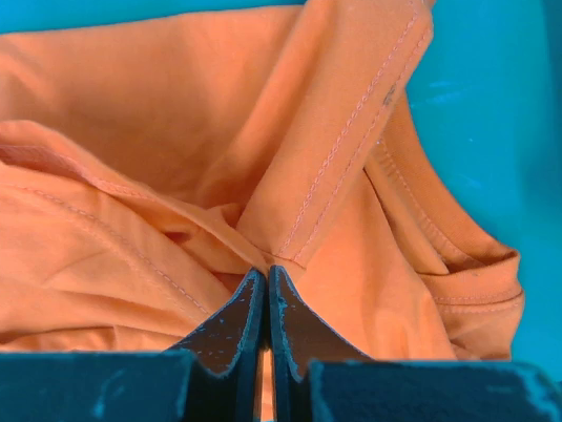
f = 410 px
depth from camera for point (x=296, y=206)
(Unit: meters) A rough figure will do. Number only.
0.16
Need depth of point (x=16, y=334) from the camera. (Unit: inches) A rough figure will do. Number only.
8
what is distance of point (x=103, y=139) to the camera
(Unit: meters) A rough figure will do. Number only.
0.20
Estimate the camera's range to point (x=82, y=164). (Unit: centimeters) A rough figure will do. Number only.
16
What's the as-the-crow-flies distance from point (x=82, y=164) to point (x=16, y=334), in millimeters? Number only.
117
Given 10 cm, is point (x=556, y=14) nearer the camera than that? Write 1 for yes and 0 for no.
0
